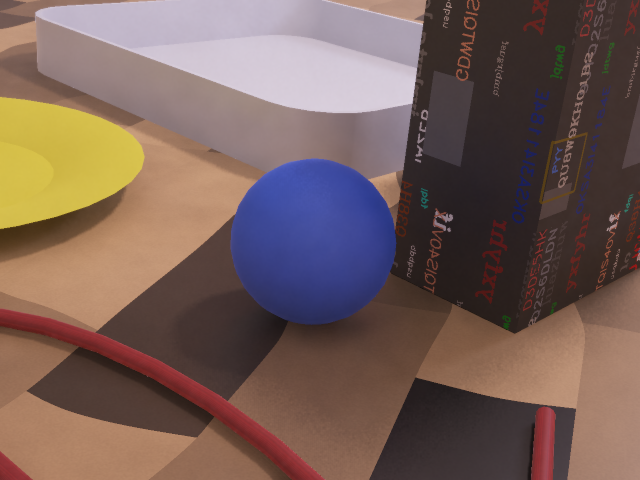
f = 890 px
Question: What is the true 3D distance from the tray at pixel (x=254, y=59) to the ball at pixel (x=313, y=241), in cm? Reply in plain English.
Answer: My estimate is 41.8 cm.

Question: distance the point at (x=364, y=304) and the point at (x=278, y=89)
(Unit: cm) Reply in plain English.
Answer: I'd say 32.2 cm.

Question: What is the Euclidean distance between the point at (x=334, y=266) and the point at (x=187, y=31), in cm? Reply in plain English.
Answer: About 46.5 cm.

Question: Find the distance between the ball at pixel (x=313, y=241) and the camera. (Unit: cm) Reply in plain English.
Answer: Estimated at 27.7 cm.

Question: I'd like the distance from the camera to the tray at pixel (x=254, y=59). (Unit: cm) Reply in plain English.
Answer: Estimated at 66.9 cm.

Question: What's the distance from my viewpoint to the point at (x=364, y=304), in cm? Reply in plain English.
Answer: Close to 29.8 cm.

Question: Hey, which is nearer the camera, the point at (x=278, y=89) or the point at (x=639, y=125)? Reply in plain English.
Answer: That's the point at (x=639, y=125).

